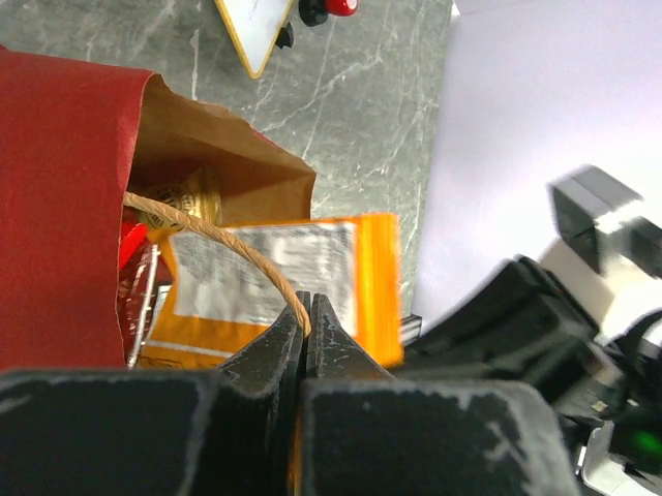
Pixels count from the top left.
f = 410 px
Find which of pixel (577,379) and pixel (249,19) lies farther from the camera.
Looking at pixel (577,379) and pixel (249,19), the one further back is pixel (249,19).
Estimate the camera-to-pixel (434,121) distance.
Pixel (434,121) has a depth from the camera of 895 mm.
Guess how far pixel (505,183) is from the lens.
The camera is separated from pixel (505,183) by 862 mm.
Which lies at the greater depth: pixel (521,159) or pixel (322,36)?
Of pixel (521,159) and pixel (322,36), the camera is farther from pixel (521,159).
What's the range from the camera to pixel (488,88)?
Pixel (488,88) sits 873 mm from the camera.
